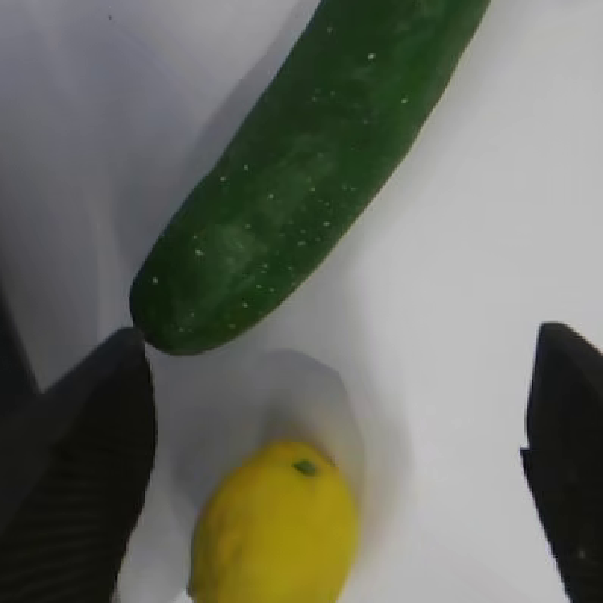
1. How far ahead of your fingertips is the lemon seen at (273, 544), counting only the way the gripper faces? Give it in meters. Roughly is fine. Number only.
0.06
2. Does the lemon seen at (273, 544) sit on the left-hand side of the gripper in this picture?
Yes.
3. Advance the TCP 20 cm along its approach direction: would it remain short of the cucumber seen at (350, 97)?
No.
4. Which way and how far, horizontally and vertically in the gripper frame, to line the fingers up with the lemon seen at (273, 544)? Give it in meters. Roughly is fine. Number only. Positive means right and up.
[-0.02, -0.10]
